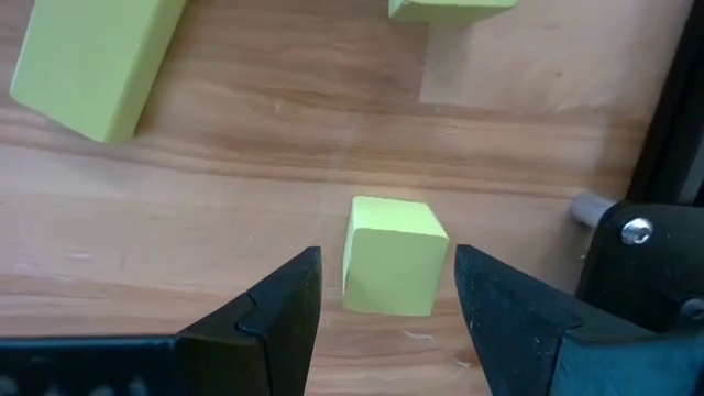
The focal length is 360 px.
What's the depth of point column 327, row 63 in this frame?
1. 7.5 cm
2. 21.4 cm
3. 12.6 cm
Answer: 3
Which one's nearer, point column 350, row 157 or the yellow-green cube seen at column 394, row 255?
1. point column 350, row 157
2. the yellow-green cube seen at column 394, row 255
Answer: 2
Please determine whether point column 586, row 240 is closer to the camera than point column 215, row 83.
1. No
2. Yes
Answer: 1
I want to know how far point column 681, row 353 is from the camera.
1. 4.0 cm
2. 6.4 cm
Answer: 1
